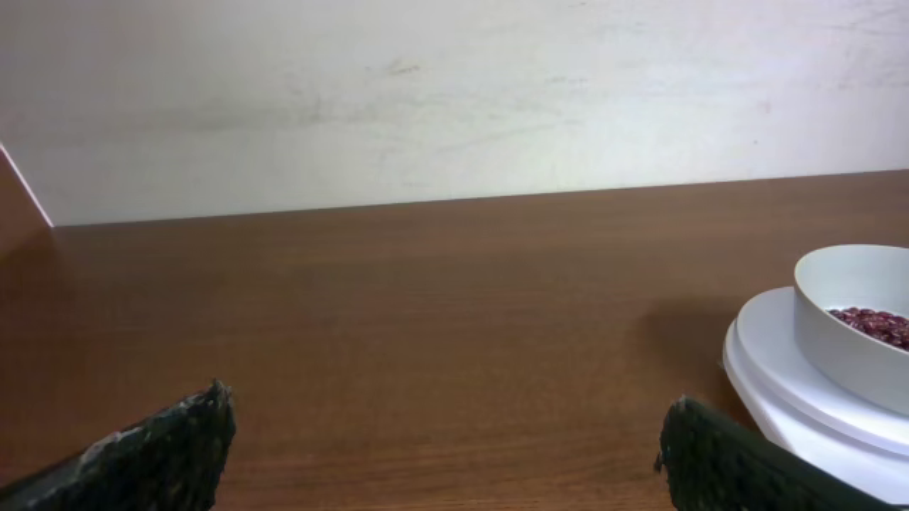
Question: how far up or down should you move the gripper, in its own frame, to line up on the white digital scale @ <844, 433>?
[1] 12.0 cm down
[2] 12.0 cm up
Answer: [1]

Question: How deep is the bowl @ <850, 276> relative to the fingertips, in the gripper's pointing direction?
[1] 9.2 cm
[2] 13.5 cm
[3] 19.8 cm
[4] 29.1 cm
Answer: [3]

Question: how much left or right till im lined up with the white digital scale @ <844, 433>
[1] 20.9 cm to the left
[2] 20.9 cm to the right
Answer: [2]

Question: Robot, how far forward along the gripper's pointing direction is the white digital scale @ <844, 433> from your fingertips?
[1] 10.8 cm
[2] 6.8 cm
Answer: [1]

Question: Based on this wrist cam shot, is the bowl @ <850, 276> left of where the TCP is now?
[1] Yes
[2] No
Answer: [2]

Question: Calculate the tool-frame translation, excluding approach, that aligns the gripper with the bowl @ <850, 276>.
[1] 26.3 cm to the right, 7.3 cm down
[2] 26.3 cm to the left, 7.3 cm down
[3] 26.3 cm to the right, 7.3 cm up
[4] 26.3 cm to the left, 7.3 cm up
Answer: [1]

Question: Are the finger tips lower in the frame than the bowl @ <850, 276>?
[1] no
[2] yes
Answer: [2]

